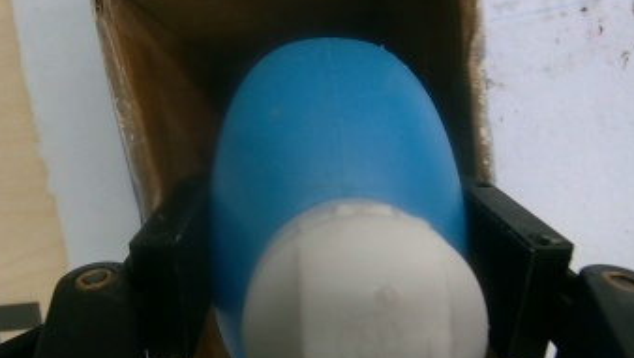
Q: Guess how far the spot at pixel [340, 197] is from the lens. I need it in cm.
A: around 7cm
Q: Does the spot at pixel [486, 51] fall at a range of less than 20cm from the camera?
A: no
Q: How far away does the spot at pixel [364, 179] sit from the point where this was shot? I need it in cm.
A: around 8cm
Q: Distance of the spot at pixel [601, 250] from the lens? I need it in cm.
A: around 29cm
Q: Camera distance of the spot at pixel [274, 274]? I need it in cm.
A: around 6cm
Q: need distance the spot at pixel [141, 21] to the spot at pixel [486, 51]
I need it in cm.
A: around 22cm
